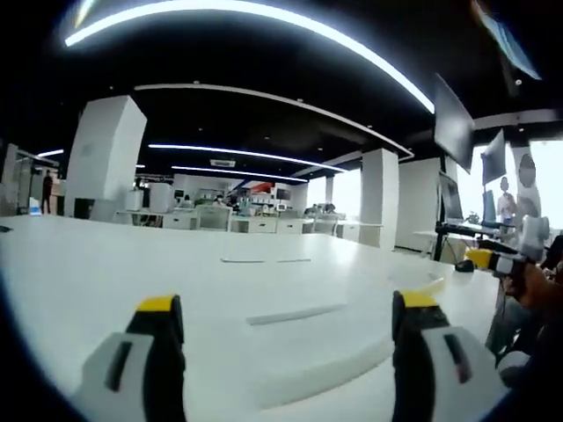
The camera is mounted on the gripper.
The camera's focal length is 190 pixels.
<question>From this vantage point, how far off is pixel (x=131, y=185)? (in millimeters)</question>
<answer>Roughly 2523 mm.</answer>
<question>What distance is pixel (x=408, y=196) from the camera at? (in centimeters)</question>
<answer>About 430.2 cm.</answer>
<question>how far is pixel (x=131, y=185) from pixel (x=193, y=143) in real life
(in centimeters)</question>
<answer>I'd say 231.8 cm.</answer>
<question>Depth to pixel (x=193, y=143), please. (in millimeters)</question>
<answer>Somewhere near 4366 mm.</answer>
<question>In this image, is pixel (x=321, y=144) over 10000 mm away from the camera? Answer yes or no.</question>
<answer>No.</answer>
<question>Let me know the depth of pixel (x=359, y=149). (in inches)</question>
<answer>Its depth is about 183.9 in.</answer>
